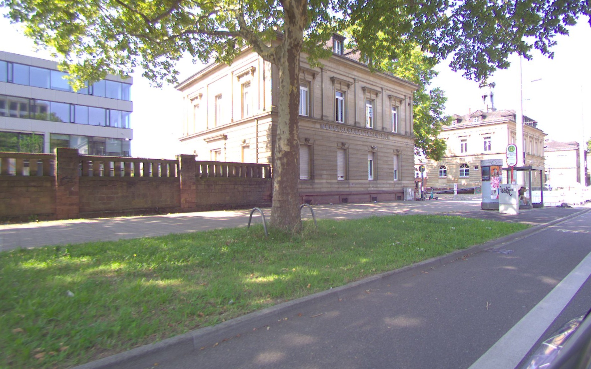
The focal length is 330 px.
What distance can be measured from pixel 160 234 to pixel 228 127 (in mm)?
14582

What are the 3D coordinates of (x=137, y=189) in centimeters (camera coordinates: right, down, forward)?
(-669, 21, 1386)

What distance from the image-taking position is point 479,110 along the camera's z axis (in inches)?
2020

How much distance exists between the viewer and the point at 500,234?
919 cm

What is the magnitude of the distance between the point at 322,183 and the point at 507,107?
147 feet

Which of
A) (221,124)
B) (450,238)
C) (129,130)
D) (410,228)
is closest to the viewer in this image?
(450,238)

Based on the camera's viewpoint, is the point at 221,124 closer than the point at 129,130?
Yes

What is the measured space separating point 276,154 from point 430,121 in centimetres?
3488

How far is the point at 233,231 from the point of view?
8050mm

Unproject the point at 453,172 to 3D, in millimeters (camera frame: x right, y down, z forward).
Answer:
(25273, -1914, 53523)

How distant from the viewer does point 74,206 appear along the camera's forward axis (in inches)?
484

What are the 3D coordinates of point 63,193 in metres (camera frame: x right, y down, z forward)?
(-8.56, 0.32, 12.03)

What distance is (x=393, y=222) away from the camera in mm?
11155

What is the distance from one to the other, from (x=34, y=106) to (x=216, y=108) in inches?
1148

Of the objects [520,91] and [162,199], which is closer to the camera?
[162,199]

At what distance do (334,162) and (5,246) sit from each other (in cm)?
1770

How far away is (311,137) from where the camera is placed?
20.7 metres

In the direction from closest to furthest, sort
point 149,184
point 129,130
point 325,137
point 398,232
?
1. point 398,232
2. point 149,184
3. point 325,137
4. point 129,130

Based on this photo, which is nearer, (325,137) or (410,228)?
(410,228)

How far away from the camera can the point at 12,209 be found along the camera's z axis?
11166 millimetres

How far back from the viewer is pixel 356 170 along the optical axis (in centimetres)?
2357

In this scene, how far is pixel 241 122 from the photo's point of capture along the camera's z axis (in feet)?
68.6

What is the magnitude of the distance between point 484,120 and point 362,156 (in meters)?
35.4
